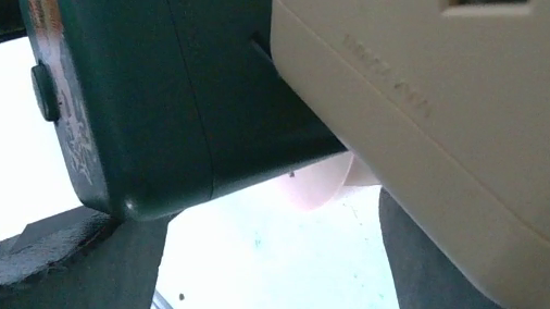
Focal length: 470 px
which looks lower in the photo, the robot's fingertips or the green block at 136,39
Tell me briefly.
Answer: In the photo, the robot's fingertips appear lower than the green block at 136,39.
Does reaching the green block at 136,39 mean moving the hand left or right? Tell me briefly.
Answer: To grasp the green block at 136,39, the jaws have to slide left.
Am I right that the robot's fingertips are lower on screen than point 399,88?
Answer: Yes.
